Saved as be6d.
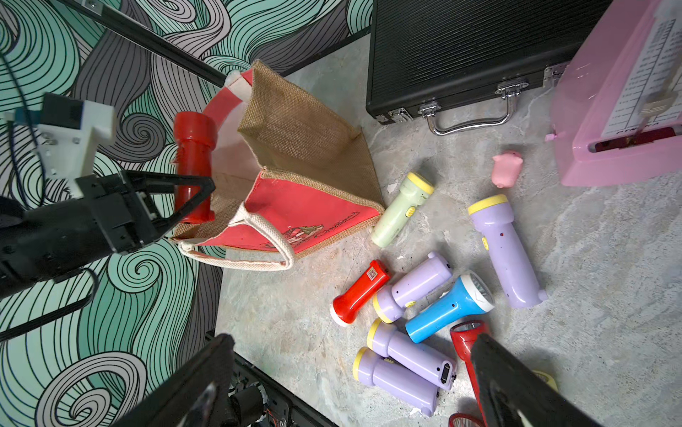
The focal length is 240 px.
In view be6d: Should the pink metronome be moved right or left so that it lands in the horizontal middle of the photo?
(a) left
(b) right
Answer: (a) left
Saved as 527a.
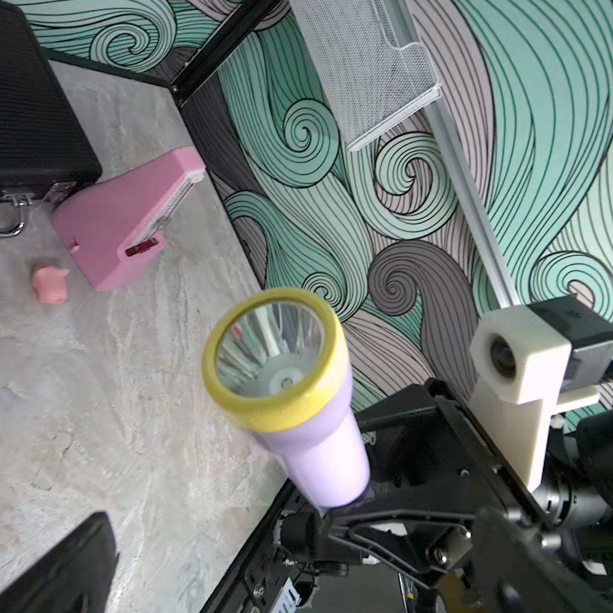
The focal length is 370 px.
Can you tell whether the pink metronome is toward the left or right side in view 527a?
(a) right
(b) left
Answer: (b) left
